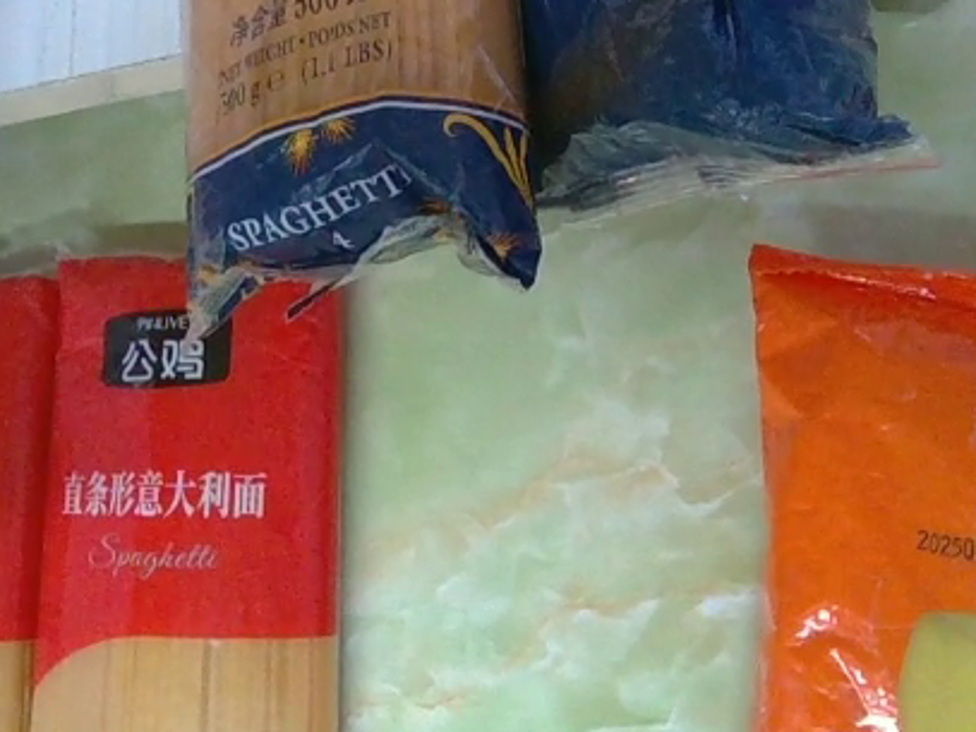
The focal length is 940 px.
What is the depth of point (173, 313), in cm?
25.4
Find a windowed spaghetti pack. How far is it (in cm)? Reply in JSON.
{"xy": [356, 51], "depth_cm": 17.5}
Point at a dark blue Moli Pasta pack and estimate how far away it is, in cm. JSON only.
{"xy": [696, 8], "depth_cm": 15.5}
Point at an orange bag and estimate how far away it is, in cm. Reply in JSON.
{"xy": [974, 433], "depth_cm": 18.3}
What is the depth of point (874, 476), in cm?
18.9
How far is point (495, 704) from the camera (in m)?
0.238
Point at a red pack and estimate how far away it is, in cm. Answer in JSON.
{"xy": [190, 517], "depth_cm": 24.1}
